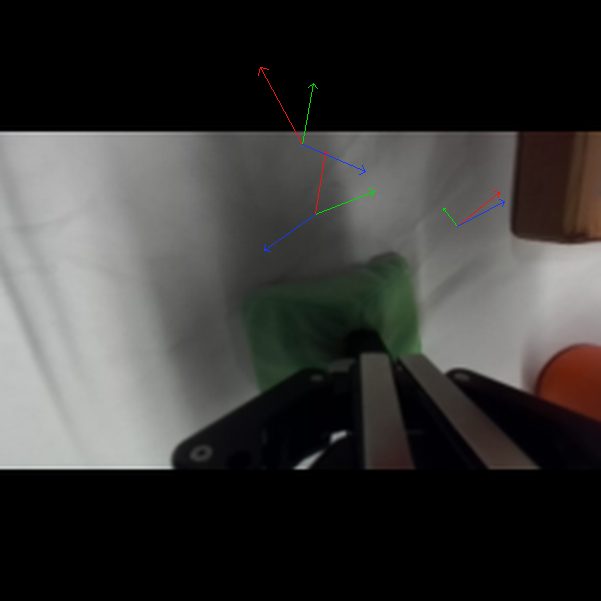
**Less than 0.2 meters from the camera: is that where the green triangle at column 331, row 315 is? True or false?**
true

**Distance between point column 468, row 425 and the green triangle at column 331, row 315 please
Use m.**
0.083

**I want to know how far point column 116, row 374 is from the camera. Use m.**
0.186

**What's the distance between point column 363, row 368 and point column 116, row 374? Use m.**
0.149

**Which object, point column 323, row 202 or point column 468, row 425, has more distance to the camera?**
point column 323, row 202

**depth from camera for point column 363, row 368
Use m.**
0.111

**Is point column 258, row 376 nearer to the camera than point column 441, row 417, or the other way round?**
point column 441, row 417

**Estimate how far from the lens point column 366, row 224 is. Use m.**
0.182

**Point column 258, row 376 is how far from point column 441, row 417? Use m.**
0.112

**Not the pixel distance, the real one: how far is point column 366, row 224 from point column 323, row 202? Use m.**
0.027

